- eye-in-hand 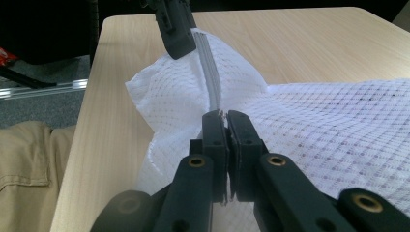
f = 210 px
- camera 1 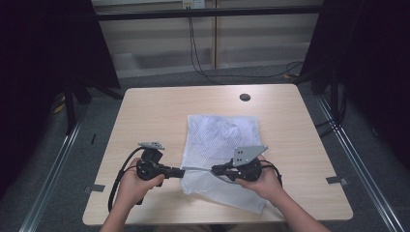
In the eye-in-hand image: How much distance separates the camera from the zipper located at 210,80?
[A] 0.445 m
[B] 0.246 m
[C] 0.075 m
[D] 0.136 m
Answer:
D
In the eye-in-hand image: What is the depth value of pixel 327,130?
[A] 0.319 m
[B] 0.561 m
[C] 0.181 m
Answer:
C
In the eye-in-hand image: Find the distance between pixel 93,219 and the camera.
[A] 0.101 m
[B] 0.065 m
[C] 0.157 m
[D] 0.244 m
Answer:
C
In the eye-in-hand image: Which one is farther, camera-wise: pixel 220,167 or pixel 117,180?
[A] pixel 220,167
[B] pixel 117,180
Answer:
B
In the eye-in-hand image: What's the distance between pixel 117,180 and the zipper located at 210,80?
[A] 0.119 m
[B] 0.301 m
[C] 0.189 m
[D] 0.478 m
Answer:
A
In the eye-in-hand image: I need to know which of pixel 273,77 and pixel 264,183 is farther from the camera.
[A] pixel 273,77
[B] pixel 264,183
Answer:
A
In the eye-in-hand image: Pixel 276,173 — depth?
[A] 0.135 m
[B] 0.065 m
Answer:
B
